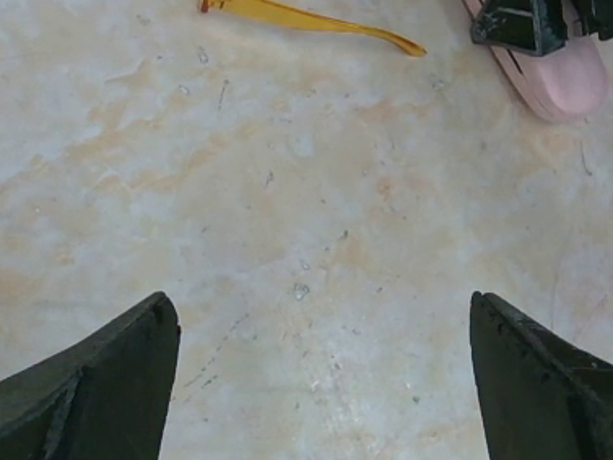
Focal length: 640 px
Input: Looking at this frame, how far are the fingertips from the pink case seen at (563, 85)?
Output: 32.4 cm
